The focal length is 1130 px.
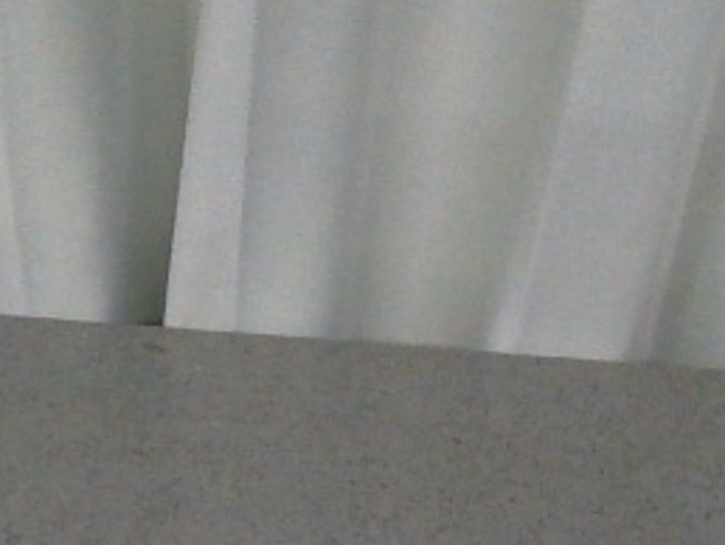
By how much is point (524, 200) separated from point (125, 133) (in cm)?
23.3

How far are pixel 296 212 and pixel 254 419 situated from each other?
126 millimetres

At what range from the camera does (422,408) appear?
638 millimetres

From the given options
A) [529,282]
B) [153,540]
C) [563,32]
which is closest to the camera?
[153,540]

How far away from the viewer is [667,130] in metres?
0.62

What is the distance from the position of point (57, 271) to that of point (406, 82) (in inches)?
9.42

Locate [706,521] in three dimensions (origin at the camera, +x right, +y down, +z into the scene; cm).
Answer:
(16.9, 12.3, 56.2)

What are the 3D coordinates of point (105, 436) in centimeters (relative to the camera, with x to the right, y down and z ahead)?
(-13.9, 8.8, 58.9)

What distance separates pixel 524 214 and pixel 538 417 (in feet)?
0.38

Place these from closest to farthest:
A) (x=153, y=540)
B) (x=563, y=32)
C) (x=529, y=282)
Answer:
(x=153, y=540)
(x=563, y=32)
(x=529, y=282)

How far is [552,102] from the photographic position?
0.63 m

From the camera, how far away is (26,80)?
616mm

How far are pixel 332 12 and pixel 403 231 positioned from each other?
0.14 m

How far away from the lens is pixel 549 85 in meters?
0.63

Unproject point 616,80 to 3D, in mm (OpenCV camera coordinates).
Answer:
(130, -98, 612)

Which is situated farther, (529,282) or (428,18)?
(529,282)

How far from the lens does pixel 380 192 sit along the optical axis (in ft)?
2.17

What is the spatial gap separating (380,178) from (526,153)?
82 mm

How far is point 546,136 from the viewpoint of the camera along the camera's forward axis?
0.64 metres

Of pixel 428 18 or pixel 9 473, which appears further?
pixel 428 18

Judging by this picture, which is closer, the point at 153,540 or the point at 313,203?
the point at 153,540

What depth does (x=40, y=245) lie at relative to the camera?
2.210 feet

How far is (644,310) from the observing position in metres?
0.69
